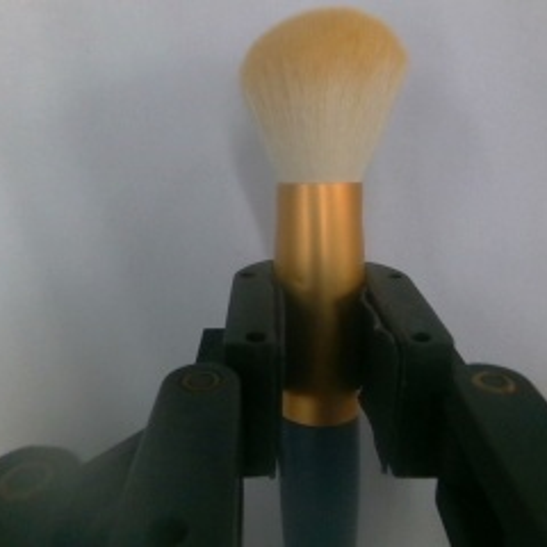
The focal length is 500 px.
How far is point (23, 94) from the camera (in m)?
0.120
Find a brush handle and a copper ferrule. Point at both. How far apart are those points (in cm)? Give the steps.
Brush handle: pixel (317, 450), depth ~ 8.4 cm
Copper ferrule: pixel (317, 256), depth ~ 7.7 cm
Difference across the image ~ 3.3 cm
Depth difference = 8.4 - 7.7 = 0.7 cm
Total distance = sqrt(difference across the image**2 + depth difference**2) = sqrt(3.3**2 + 0.7**2) = 3.4 cm
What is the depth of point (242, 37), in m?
0.119
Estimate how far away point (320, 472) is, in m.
0.085
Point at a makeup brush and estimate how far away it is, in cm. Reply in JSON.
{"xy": [322, 71], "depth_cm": 6.7}
